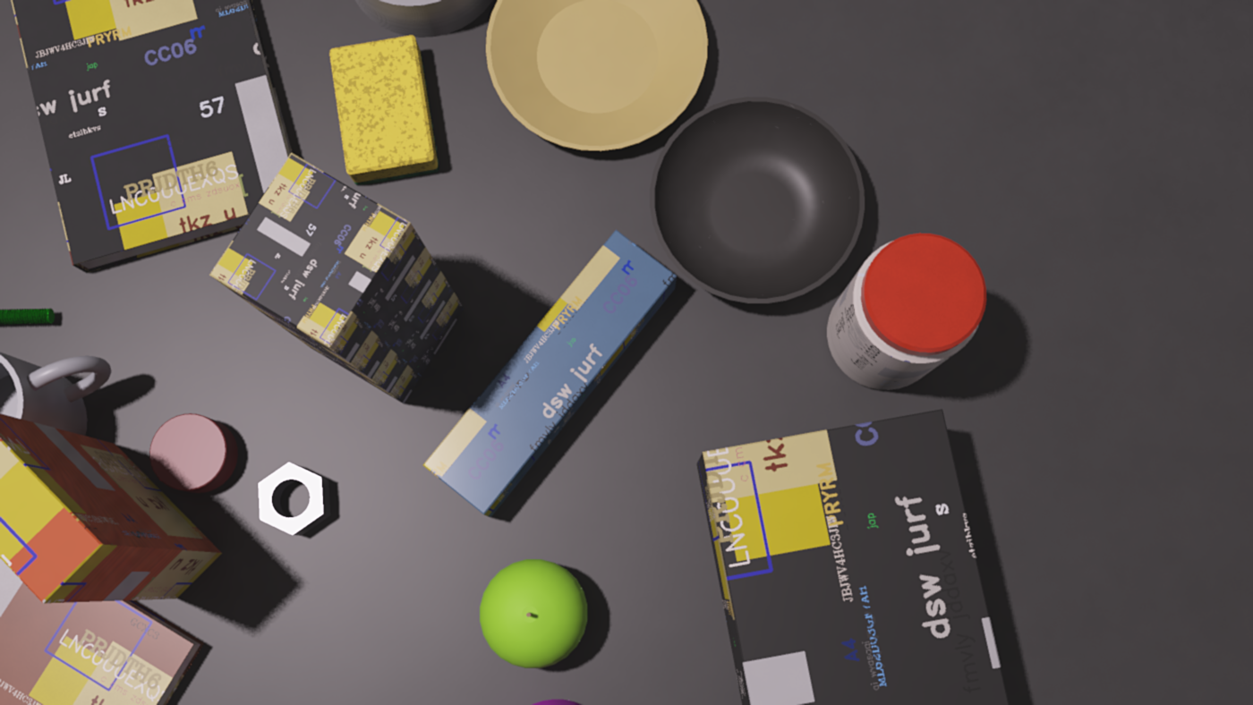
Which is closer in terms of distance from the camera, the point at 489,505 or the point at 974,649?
the point at 974,649

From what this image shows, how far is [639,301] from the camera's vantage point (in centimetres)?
78.8

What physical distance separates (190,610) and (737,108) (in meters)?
0.467

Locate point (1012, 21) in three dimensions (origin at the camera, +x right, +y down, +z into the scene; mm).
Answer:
(260, -222, 858)

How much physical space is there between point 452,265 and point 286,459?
16.2cm

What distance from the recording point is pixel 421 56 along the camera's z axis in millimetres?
851

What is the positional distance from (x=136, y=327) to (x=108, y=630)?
192 millimetres

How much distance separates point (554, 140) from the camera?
2.700 feet

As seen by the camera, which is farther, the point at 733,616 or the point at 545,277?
the point at 545,277

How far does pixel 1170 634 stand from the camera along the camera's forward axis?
30.96 inches

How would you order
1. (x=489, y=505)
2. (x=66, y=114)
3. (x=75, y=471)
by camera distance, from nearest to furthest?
(x=75, y=471)
(x=489, y=505)
(x=66, y=114)

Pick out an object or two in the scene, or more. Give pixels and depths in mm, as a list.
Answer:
- bowl (756, 199): 833 mm
- sponge (384, 110): 822 mm

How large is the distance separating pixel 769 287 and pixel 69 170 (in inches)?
17.93

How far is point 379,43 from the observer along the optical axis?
83.0 centimetres

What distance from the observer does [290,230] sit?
62.8 cm

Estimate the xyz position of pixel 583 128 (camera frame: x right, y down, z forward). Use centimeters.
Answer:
(-2.8, -14.6, 83.4)

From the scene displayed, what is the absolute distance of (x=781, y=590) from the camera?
0.717 meters

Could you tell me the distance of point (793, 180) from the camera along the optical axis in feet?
2.741
